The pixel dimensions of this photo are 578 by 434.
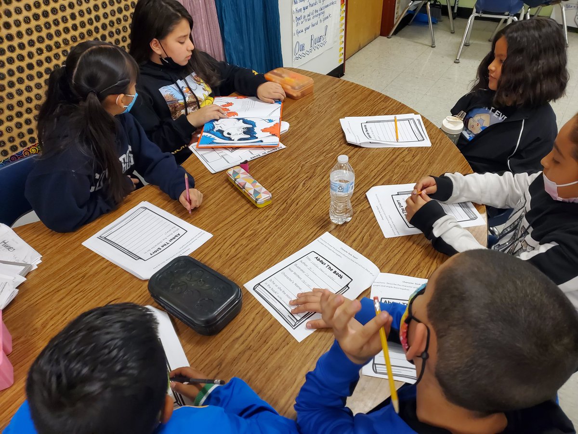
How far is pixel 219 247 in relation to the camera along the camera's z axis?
3.32 feet

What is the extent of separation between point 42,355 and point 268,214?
0.67 metres

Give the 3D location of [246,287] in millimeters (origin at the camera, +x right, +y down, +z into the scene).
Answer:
(-100, 168, 906)

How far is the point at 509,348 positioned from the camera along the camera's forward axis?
47 cm

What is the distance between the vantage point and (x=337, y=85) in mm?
1696

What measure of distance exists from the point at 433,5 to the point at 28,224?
4.70 metres

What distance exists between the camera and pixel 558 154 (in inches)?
36.4

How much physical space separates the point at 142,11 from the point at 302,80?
690 millimetres

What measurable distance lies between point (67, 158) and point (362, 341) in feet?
3.08

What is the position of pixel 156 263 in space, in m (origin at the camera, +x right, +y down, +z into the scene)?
(-0.34, 0.12, 0.97)

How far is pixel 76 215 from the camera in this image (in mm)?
1062

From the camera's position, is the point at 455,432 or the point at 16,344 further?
the point at 16,344

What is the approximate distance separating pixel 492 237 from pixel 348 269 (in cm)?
72

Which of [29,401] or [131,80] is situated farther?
[131,80]

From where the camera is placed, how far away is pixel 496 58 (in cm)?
141

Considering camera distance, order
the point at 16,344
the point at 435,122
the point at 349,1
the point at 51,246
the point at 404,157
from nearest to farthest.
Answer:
the point at 16,344 → the point at 51,246 → the point at 404,157 → the point at 435,122 → the point at 349,1

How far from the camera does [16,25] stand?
4.46 ft

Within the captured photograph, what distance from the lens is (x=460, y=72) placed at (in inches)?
132

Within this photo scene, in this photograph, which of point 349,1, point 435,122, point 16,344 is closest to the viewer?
point 16,344

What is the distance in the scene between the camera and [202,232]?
1.05 m

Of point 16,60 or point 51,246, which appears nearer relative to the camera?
point 51,246

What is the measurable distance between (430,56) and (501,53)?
98.6 inches

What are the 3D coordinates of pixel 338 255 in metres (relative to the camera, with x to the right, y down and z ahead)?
(0.13, 0.10, 0.97)
